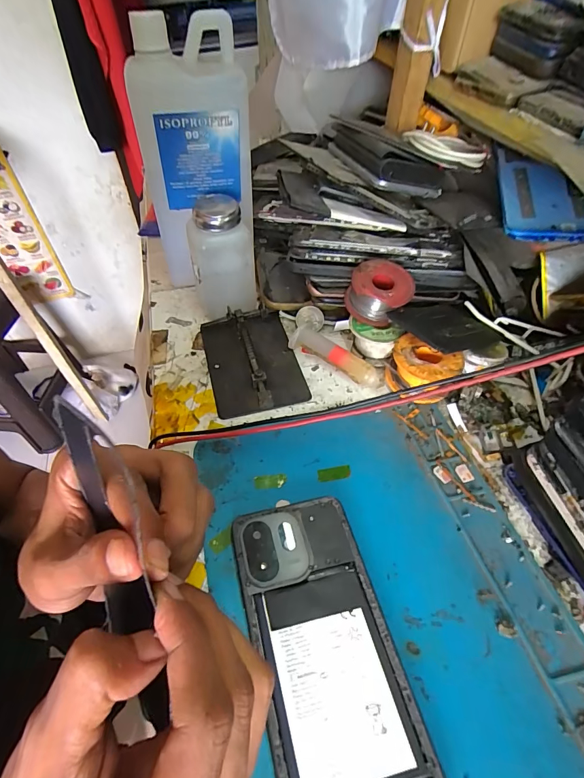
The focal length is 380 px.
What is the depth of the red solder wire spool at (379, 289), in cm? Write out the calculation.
Edges: (345, 294), (414, 293)
Actual size ≈ 6.1 cm
Apparent size = sqrt((414 - 345)^2 + (294 - 293)^2) = 69 px
Distance = focal length * actual size / apparent size = 380 * 6.1 / 69 = 33.6 cm
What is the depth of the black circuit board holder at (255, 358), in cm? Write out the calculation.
Edges: (232, 314), (255, 414)
Actual size ≈ 9.2 cm
Apparent size = sqrt((255 - 232)^2 + (414 - 314)^2) = 103 px
Distance = focal length * actual size / apparent size = 380 * 9.2 / 103 = 33.9 cm
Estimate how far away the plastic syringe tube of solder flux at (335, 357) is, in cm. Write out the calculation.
Edges: (293, 334), (380, 383)
Actual size ≈ 8.8 cm
Apparent size = sqrt((380 - 293)^2 + (383 - 334)^2) = 100 px
Distance = focal length * actual size / apparent size = 380 * 8.8 / 100 = 33.4 cm
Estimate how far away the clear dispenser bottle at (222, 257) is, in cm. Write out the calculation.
Edges: (211, 194), (232, 313)
Actual size ≈ 11.4 cm
Apparent size = sqrt((232 - 211)^2 + (313 - 194)^2) = 121 px
Distance = focal length * actual size / apparent size = 380 * 11.4 / 121 = 35.8 cm
